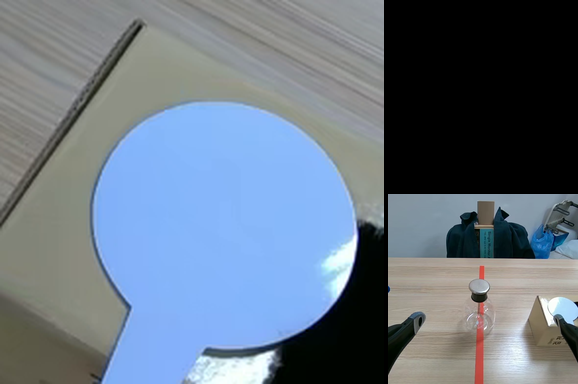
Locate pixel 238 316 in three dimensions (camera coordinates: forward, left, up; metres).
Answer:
(0.194, -0.011, -0.031)

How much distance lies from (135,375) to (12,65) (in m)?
0.20

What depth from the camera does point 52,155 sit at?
20.8 cm

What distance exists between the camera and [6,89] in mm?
332

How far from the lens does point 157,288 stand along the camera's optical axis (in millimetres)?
194

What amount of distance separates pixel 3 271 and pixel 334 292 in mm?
84

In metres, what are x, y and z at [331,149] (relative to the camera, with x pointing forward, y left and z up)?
(0.225, -0.041, 0.012)

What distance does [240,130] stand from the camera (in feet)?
0.71

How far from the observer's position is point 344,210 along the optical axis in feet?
0.69

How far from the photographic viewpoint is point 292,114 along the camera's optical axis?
227mm

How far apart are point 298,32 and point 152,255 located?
0.22 m

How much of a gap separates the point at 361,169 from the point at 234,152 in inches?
1.55

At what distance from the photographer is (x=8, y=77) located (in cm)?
33.6

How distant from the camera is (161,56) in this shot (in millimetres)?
229

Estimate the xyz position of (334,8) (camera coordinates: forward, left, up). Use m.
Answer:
(0.400, -0.074, 0.096)

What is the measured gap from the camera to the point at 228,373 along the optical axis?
0.624 feet

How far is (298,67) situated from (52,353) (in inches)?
8.70
